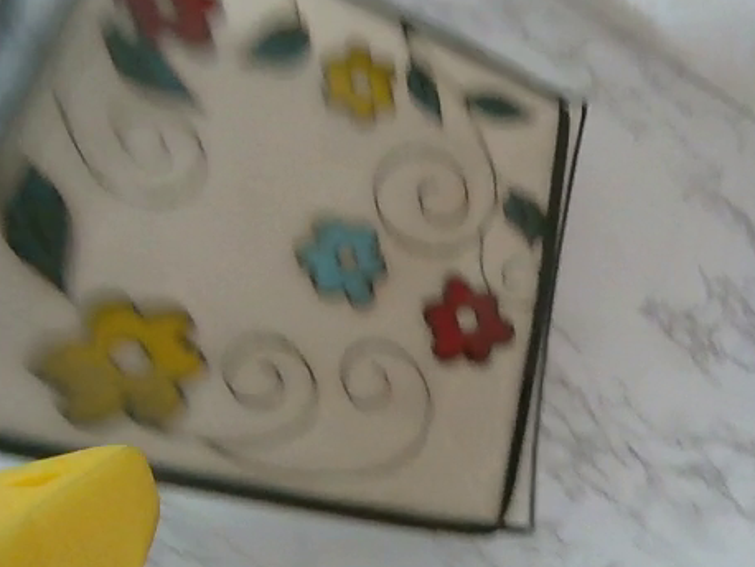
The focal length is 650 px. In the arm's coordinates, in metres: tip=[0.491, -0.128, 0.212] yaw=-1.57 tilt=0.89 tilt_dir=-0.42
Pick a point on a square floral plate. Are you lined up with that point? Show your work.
Square floral plate: pixel (257, 239)
Spot straight below the gripper: (287, 470)
Gap right in the image ≈ -0.018 m
Gap up in the image ≈ 0.085 m
Image right, in the arm's axes = (cos(yaw), sin(yaw)) = (cos(-1.57), sin(-1.57)) = (0.001, -1.000)
Image up, in the arm's axes = (-sin(yaw), cos(yaw)) = (1.000, 0.001)
Move = gap right × image right + gap up × image up = -0.018 × (0.001, -1.000) + 0.085 × (1.000, 0.001) = (0.085, 0.018) m
Target = tip + move = (0.491, -0.128) + (0.085, 0.018) = (0.576, -0.110) m
Length of the move = √(0.085² + 0.018²) = 0.087 m
Lined up (within 0.02 m)? 0.087 ≥ 0.02, so no
